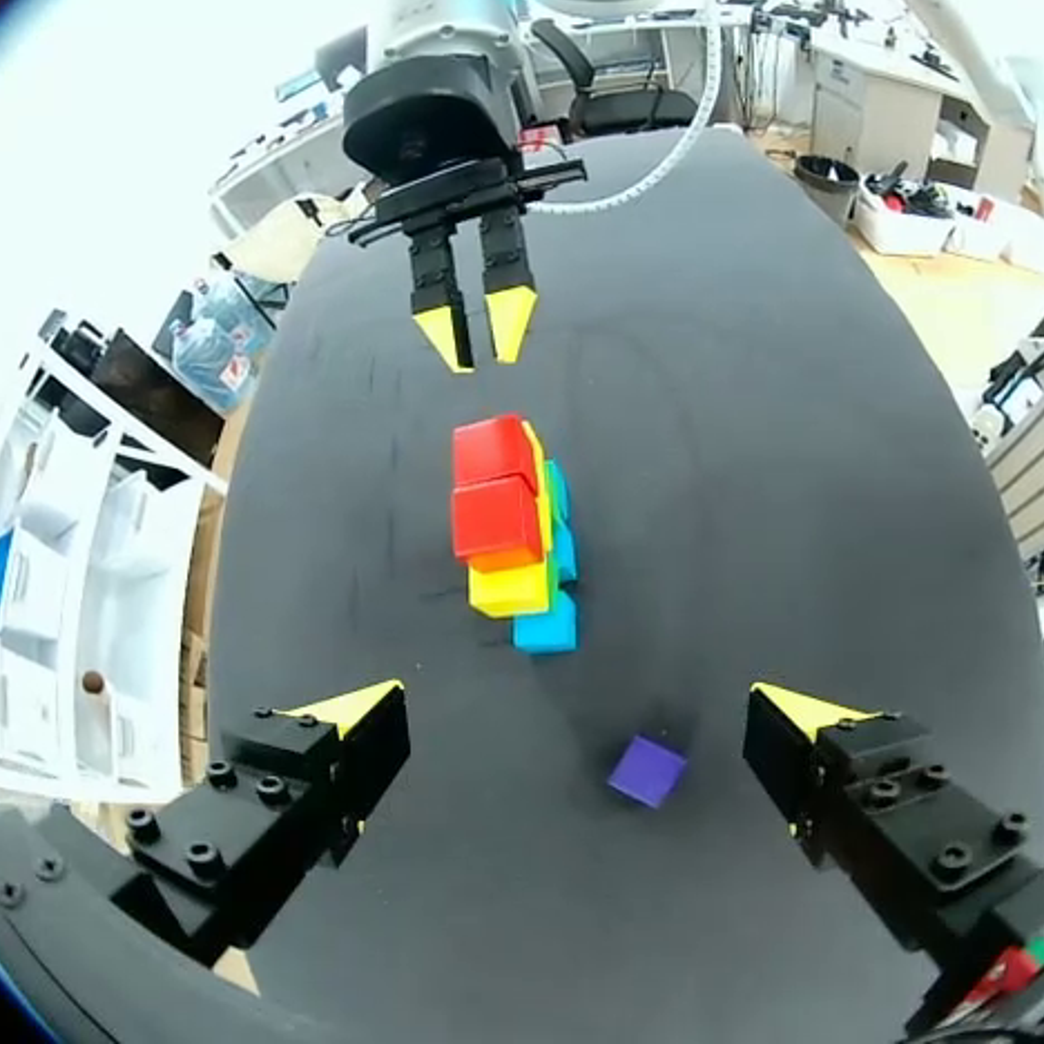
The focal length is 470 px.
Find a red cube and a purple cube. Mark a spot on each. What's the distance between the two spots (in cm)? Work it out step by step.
Red cube: pixel (491, 514), depth ≈ 18.6 cm
Purple cube: pixel (650, 770), depth ≈ 21.3 cm
Gap in the image plane ≈ 14.9 cm
Depth gap = 21.3 - 18.6 = 2.7 cm
Total distance = sqrt(gap in the image plane^2 + depth gap^2) = sqrt(14.9^2 + 2.7^2) = 15.1 cm
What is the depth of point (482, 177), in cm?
19.0
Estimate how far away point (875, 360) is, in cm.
31.2
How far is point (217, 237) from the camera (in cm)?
179.6
